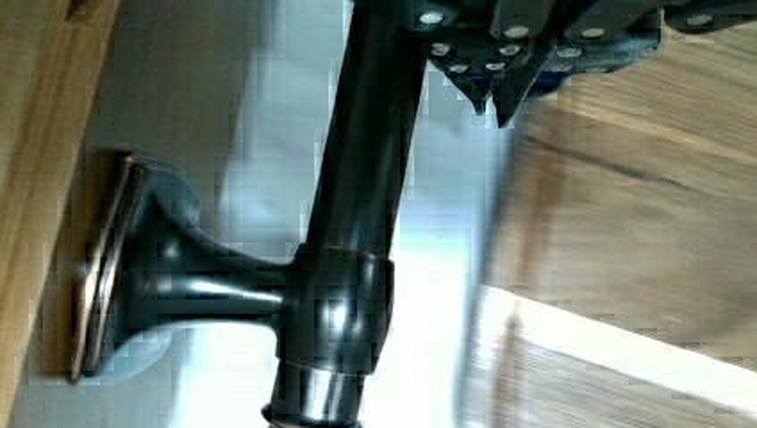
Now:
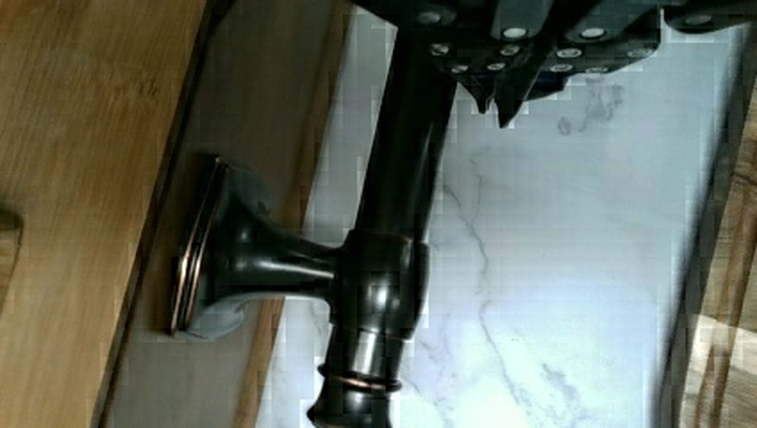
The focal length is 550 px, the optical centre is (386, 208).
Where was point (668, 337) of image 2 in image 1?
[469, 310]
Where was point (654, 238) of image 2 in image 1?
[458, 207]
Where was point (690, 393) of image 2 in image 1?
[479, 368]
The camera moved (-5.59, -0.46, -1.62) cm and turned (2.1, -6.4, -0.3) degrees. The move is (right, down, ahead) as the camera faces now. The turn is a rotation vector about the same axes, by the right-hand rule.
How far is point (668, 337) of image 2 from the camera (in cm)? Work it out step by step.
In image 1: (469, 310)
Lens distortion: small
With the camera's turn undone = (469, 310) rotated by (-2.1, 6.4, 0.3) degrees = (533, 334)
Disparity in x = 533 - 668 = -135 px
Pixels from centre = 533 - 386 = 147 px
Depth = (focal length * move right - pixels from centre * move ahead) / disparity = (550 * (-5.59) - 147 * (-1.62)) / (-135) = (-3074.5 - (-238.14)) / (-135) = -2836.36 / (-135) = 21.0 cm
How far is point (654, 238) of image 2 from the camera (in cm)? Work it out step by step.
In image 1: (458, 207)
Lens distortion: small
With the camera's turn undone = (458, 207) rotated by (-2.1, 6.4, 0.3) degrees = (522, 228)
Disparity in x = 522 - 654 = -132 px
Pixels from centre = 522 - 386 = 136 px
Depth = (focal length * move right - pixels from centre * move ahead) / disparity = (550 * (-5.59) - 136 * (-1.62)) / (-132) = (-3074.5 - (-220.32)) / (-132) = -2854.18 / (-132) = 21.6 cm
